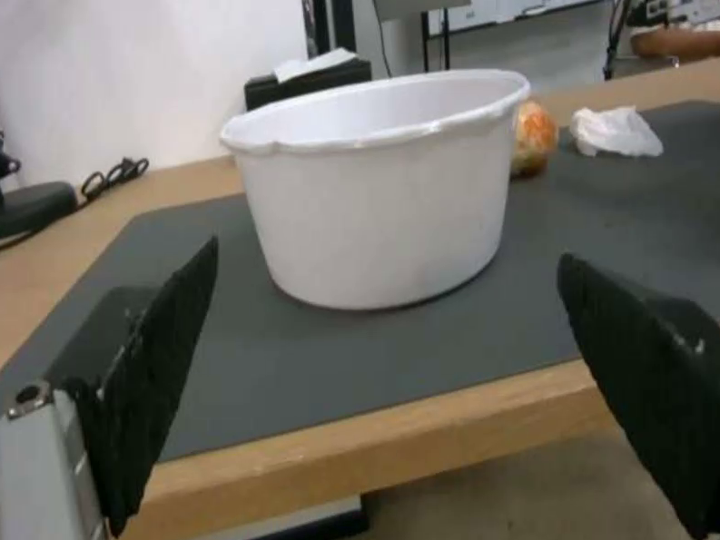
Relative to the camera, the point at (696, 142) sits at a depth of 0.476 metres.
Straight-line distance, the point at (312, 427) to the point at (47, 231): 0.502 metres.
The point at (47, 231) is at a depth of 0.550 metres.
